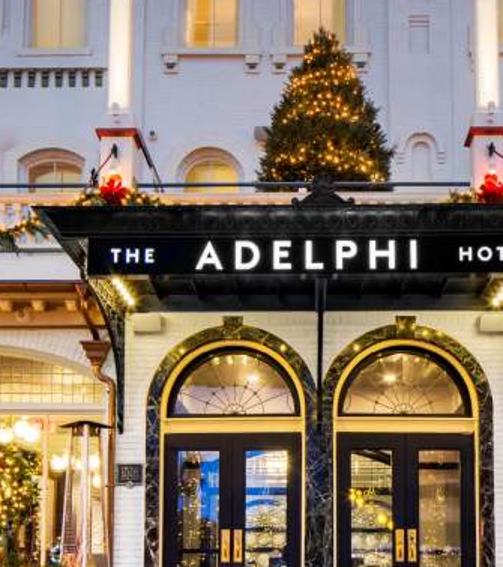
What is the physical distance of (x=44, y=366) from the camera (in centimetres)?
2075

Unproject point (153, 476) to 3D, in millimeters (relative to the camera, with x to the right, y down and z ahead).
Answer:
(-1339, 2641, 19636)

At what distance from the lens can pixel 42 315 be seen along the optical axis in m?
20.1

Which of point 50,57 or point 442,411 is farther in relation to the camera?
point 50,57

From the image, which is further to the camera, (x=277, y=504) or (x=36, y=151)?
(x=36, y=151)

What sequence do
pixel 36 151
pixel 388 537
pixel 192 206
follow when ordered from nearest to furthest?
pixel 192 206 < pixel 388 537 < pixel 36 151

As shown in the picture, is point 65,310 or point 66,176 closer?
point 65,310

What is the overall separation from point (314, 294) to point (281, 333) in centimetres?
85

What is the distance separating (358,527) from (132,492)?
3.13m

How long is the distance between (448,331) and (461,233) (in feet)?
13.0

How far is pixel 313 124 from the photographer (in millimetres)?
19716

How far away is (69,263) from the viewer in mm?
19378

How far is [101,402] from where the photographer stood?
20.5 meters

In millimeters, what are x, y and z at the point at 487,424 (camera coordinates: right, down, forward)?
(3242, 1943, 19442)

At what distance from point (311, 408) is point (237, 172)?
6.16 m

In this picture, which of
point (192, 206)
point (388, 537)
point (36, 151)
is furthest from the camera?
point (36, 151)

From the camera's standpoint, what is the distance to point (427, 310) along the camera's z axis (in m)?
19.7

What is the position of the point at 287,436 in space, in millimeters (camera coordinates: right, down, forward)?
(498, 2115, 19640)

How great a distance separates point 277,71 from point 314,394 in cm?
723

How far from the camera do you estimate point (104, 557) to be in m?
19.1

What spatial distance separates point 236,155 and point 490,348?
6686mm

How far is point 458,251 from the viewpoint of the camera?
15.9m

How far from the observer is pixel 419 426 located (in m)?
19.6
